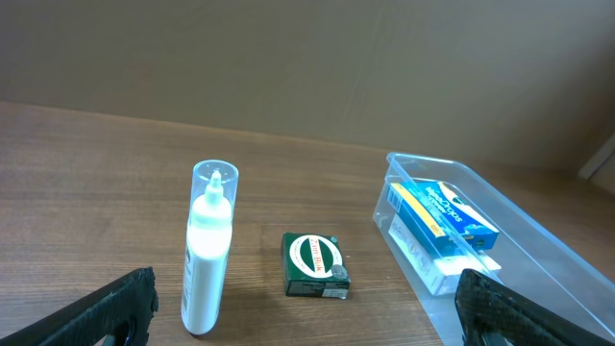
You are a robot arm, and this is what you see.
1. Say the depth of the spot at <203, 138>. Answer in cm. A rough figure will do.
54
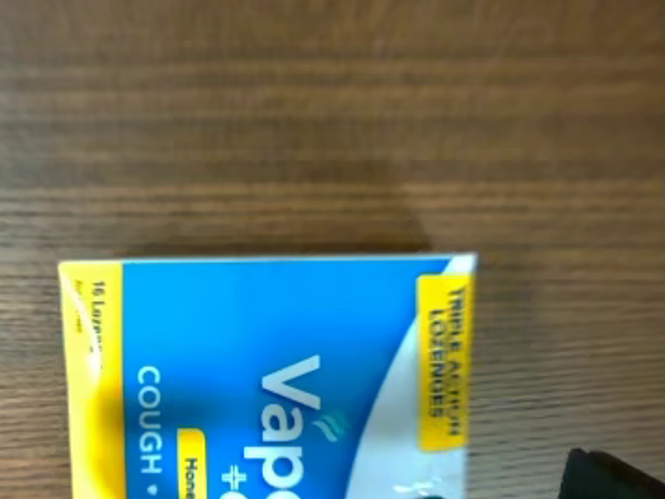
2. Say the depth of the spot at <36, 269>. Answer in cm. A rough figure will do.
14
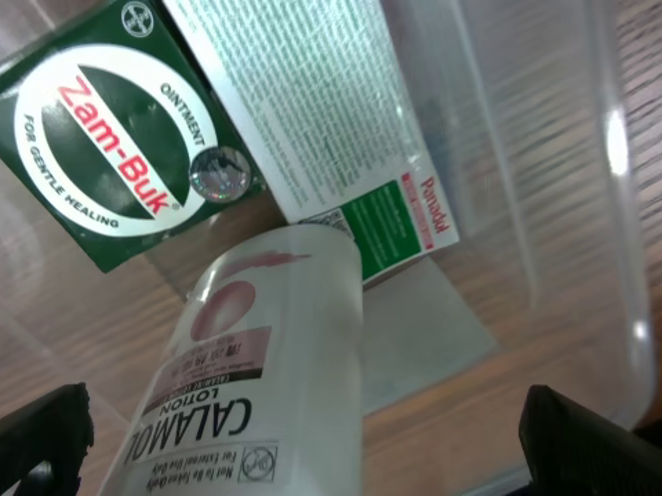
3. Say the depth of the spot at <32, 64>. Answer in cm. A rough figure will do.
11
